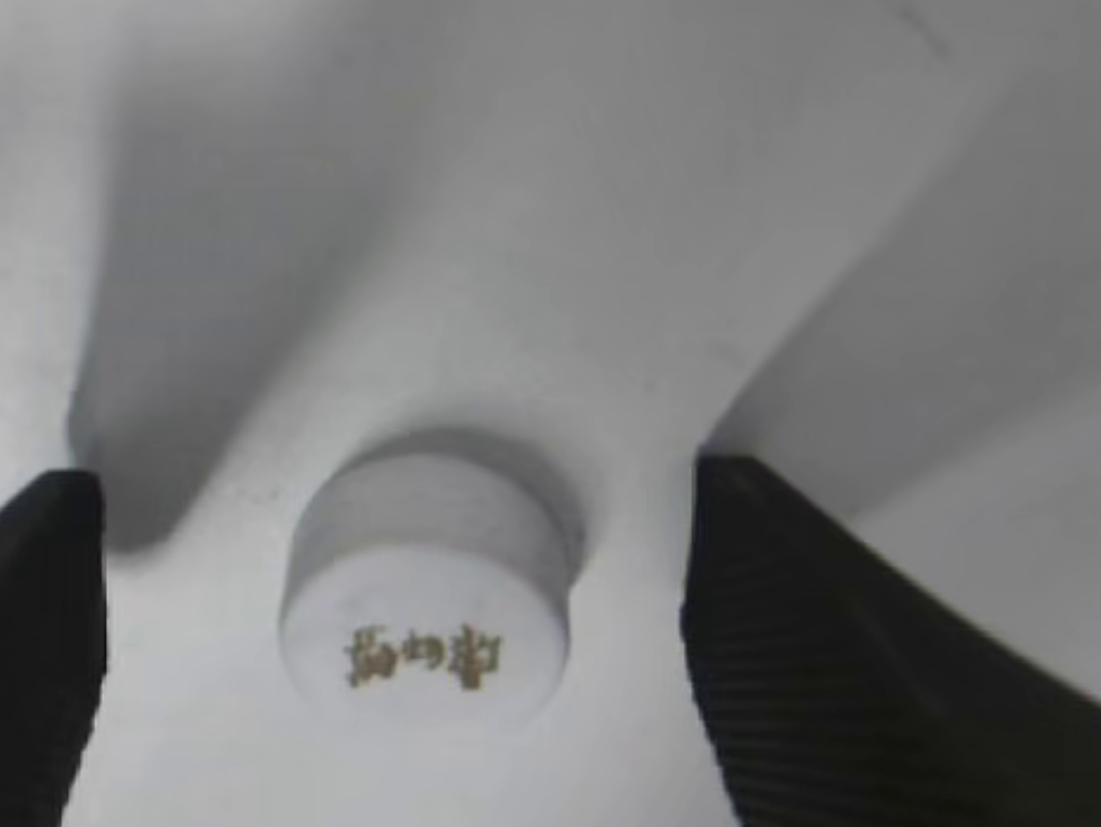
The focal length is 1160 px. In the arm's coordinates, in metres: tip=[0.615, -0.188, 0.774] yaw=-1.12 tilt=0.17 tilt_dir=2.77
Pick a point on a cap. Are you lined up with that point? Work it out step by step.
Cap: at (429, 591)
Where the gripper would land: (403, 554)
Offset right in the picture ≈ 0.004 m
Offset up in the picture ≈ 0.005 m, ignoring height (the point only appears below the landing spot because of the viewpoint)
Picture right, in the arm's axes = (cos(yaw), sin(yaw)) = (cos(-1.12), sin(-1.12)) = (0.436, -0.900)
Picture up, in the arm's axes = (-sin(yaw), cos(yaw)) = (0.900, 0.436)
Move = offset right * picture right + offset up * picture up = 0.004 * (0.436, -0.900) + 0.005 * (0.900, 0.436) = (0.006, -0.001) m
New position = tip + move = (0.615, -0.188) + (0.006, -0.001) = (0.621, -0.189) m
Length of the move = sqrt(0.006^2 + (-0.001)^2) = 0.006 m
Lined up (within 0.02 m)? 0.006 < 0.02, so yes
